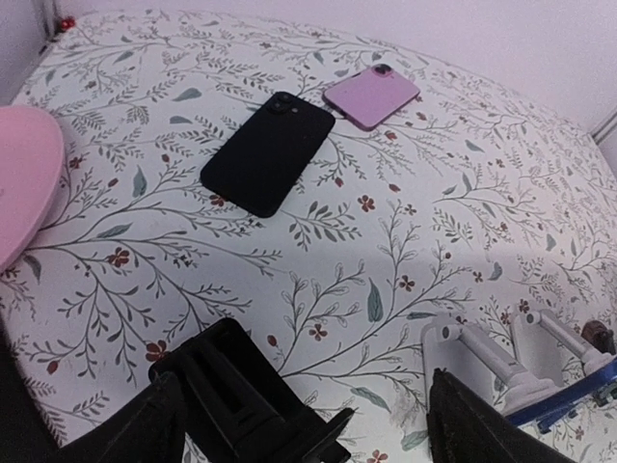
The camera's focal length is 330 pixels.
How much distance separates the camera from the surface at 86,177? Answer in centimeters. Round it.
23 cm
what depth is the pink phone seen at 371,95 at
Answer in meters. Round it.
0.36 m
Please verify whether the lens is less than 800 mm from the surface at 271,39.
yes
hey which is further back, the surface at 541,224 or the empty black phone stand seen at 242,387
the surface at 541,224
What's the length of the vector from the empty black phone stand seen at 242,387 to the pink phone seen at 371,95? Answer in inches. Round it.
13 in
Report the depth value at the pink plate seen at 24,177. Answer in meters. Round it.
0.21 m
